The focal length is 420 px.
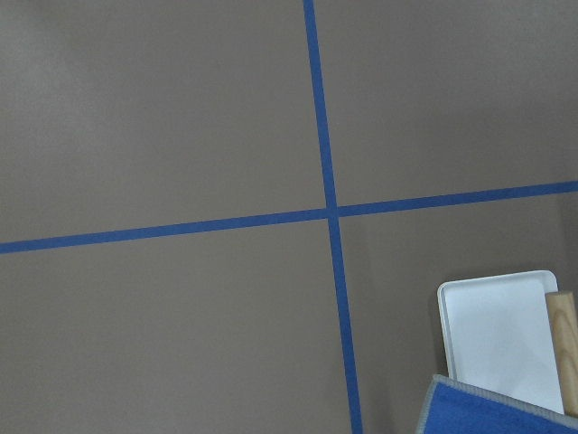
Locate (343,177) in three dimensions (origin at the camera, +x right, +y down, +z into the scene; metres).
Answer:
(0.051, -0.039, 0.396)

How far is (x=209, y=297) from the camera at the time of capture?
0.390m

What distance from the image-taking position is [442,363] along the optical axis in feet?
1.255

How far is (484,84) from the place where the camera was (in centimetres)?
39.9

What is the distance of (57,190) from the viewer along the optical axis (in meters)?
0.401

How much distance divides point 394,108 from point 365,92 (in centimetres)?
3.1

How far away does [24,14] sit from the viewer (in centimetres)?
41.3

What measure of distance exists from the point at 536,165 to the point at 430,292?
0.156 m

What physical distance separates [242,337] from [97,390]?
14.3cm

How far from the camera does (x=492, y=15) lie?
0.404 metres

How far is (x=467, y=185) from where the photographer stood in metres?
0.393

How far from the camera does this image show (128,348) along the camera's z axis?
38.9 centimetres

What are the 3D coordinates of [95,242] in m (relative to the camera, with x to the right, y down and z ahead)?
(-0.183, 0.022, 0.396)

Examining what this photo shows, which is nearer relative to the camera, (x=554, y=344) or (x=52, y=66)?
(x=554, y=344)

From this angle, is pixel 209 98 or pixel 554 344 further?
pixel 209 98

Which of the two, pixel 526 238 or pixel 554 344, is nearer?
pixel 554 344

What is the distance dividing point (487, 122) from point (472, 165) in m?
0.043

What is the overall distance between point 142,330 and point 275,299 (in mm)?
127

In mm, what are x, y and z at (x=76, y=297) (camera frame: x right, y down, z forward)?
(-199, 73, 393)

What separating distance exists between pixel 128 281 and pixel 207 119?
170mm

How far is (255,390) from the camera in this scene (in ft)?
1.260
